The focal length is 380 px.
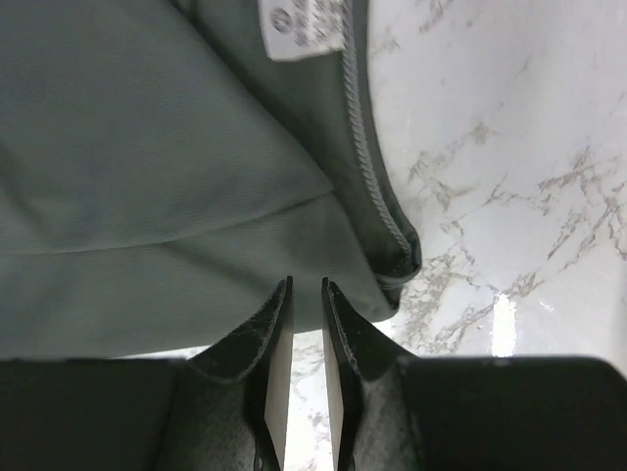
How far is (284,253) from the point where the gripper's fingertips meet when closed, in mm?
25

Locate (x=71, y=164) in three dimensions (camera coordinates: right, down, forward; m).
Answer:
(-0.096, -0.029, 0.151)

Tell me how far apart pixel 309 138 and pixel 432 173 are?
2.15 inches

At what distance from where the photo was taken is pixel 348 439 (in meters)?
0.060

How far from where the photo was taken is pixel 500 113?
153 millimetres

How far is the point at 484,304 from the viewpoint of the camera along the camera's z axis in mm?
194

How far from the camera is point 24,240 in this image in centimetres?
16.0

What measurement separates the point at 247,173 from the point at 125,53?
60 mm

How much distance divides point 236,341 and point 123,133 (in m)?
0.103

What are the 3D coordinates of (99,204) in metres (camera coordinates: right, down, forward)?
(-0.088, -0.013, 0.157)

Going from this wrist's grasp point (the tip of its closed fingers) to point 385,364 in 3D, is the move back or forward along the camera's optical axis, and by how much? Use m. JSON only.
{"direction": "back", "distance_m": 0.076}

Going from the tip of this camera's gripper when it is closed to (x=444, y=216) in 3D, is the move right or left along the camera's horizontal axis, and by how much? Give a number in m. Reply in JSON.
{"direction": "right", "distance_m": 0.061}

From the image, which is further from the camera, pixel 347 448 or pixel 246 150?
pixel 246 150

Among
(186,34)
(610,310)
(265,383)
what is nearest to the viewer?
(265,383)

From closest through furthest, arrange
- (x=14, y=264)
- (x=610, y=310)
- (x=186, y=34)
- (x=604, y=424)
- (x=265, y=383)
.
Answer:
(x=604, y=424) → (x=265, y=383) → (x=186, y=34) → (x=14, y=264) → (x=610, y=310)

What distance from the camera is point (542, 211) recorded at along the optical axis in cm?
17.3

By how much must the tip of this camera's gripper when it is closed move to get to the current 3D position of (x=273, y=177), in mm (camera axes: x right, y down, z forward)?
(-13, -44, 5)

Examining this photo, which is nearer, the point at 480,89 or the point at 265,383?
the point at 265,383

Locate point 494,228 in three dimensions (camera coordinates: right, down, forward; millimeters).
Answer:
(84, -4, 175)

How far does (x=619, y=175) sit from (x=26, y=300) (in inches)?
10.82

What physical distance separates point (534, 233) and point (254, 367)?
16.0 cm

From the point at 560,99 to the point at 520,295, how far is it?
0.094 m

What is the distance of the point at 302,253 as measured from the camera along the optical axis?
6.63 inches

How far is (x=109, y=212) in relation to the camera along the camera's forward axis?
0.158 meters

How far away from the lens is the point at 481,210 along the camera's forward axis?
17.1 cm

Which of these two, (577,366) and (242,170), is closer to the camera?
(577,366)

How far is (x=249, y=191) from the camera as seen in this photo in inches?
6.15
